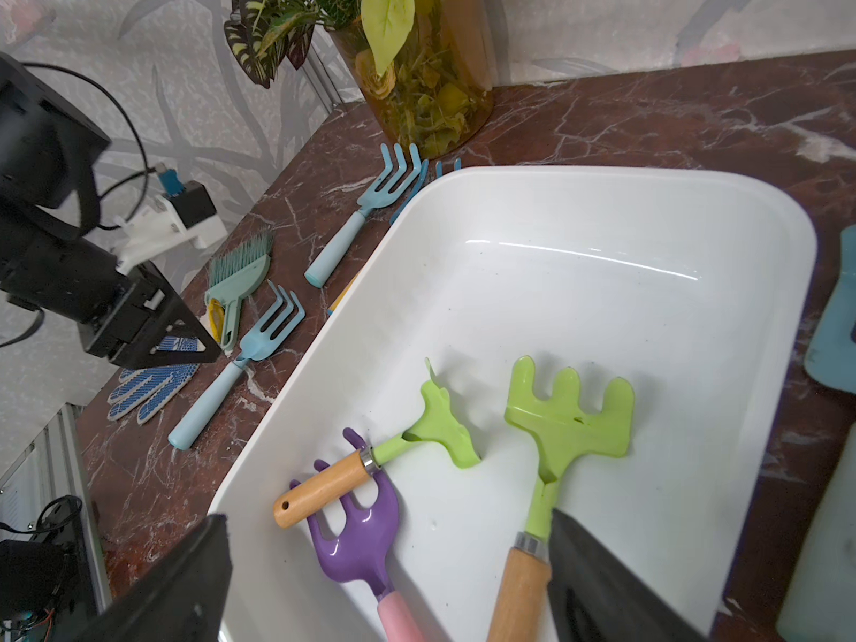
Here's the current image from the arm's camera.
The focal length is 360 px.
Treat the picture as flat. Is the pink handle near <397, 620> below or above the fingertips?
below
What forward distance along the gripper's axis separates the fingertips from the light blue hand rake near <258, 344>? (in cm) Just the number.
31.1
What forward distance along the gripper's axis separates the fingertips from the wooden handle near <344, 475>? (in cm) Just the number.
13.0
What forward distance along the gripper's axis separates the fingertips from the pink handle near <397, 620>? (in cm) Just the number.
5.4
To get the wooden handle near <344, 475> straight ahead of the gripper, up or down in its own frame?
down
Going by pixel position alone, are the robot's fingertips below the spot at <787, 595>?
no
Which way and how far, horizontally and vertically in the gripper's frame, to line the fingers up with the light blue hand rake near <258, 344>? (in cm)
15.3 left and 12.5 down
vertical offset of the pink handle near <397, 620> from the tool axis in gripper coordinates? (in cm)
15.2 down
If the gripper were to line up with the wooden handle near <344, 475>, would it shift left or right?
left
